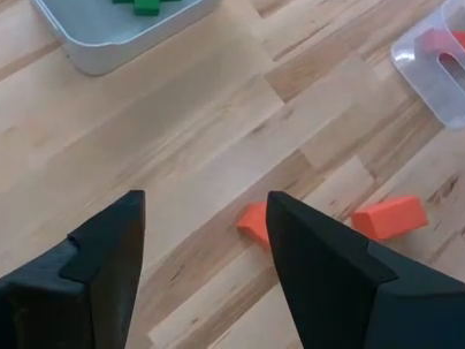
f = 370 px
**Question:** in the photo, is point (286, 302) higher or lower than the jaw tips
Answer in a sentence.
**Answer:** In the photo, point (286, 302) appears lower than the jaw tips.

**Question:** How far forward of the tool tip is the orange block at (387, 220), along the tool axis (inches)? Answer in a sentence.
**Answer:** Counting only the direction the gripper points, the orange block at (387, 220) is ahead of the jaw tips by 8.5 inches.

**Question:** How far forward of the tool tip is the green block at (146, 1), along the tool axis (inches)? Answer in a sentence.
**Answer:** Counting only the direction the gripper points, the green block at (146, 1) is ahead of the jaw tips by 11.5 inches.

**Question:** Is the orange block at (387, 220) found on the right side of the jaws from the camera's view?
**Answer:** yes

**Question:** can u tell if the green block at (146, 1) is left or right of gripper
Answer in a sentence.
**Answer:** To reach the green block at (146, 1), the hand has to go left.

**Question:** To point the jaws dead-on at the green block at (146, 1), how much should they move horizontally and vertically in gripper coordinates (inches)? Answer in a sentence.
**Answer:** Aligning the claw with the green block at (146, 1) in the end effector's frame takes 1.7 inches left and 2.5 inches up.

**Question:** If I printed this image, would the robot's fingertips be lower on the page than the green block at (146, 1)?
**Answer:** Yes.

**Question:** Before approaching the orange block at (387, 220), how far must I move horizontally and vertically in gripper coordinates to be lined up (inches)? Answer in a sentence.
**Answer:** Aligning the claw with the orange block at (387, 220) in the tool frame takes 7.5 inches right and 5.3 inches down.

